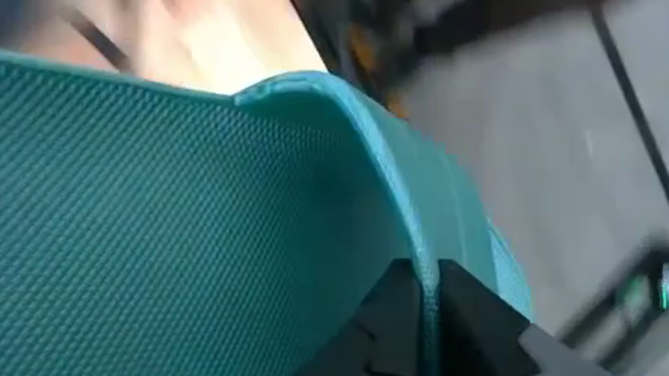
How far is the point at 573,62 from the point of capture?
171.3 centimetres

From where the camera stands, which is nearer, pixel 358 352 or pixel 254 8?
pixel 358 352

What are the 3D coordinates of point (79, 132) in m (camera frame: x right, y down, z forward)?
(-0.060, -0.013, 0.123)

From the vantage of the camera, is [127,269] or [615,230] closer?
[127,269]

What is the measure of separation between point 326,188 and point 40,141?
7.0 cm

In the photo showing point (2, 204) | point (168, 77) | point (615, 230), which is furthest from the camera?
point (615, 230)

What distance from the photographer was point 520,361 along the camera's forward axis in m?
0.060

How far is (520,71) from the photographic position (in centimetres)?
161.1

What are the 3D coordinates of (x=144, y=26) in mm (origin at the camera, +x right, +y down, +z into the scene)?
(-136, -117, 372)

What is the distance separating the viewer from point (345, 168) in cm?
14.0

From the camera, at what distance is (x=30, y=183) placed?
0.394 feet

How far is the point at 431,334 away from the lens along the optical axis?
8.9cm

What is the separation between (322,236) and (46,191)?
0.225ft

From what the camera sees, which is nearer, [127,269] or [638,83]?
[127,269]

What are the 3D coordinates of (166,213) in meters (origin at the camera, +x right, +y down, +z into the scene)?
(-0.042, 0.007, 0.129)

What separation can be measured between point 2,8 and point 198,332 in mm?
317

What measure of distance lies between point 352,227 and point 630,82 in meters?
2.095

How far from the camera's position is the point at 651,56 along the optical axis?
1894 mm

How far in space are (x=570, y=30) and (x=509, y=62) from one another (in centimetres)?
34.6

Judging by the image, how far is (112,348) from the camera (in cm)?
12.3

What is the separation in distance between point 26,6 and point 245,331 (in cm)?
31.9

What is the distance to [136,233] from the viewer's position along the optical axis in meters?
0.127

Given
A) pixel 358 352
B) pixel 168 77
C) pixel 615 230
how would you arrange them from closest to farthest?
pixel 358 352
pixel 168 77
pixel 615 230
